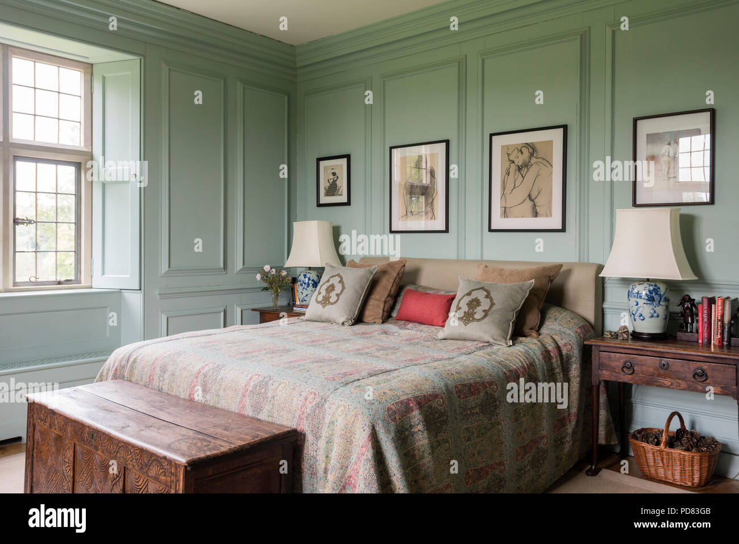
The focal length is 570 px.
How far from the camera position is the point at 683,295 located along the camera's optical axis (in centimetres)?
323

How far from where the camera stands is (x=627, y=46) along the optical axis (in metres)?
3.43

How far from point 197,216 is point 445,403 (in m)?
3.02

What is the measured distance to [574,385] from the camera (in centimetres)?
304

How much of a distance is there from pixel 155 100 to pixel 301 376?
2923mm

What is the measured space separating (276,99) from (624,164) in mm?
3009

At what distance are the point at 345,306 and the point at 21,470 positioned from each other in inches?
79.0

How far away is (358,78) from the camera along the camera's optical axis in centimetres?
480

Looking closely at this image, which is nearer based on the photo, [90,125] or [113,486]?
[113,486]

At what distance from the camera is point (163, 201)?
4305 mm

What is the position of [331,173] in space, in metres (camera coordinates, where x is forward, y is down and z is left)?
(4.98, -0.85, 0.33)

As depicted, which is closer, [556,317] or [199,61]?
[556,317]

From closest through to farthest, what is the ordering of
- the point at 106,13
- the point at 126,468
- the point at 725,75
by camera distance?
the point at 126,468 → the point at 725,75 → the point at 106,13

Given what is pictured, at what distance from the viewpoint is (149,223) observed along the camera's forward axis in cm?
422

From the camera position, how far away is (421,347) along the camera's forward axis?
2.89 meters

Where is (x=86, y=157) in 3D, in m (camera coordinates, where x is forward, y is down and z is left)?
(4.35, -0.87, 2.15)

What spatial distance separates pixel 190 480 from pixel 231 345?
117 centimetres

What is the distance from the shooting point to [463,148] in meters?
4.15

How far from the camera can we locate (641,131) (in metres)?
3.37

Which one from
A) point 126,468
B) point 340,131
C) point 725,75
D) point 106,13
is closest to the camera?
point 126,468

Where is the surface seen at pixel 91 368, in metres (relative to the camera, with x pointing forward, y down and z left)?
(3.92, 0.66, 1.91)

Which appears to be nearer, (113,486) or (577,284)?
(113,486)

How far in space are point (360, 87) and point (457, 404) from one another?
10.8 ft
